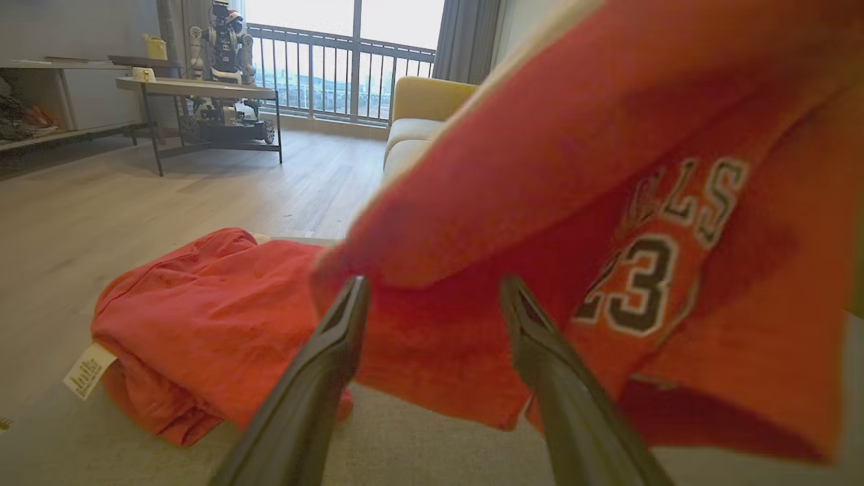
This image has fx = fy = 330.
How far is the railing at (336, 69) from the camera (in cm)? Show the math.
Actual size ≈ 73.7 cm
Edges: (330, 117), (341, 36)
Size in the image = √((341 − 330)² + (117 − 36)²) = 82 px
Distance = focal length × actual size ÷ size in the image = 330 × 73.7 ÷ 82 = 296.6 cm
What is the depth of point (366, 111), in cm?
327.3
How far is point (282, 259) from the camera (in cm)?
30.5
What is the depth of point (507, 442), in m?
0.231
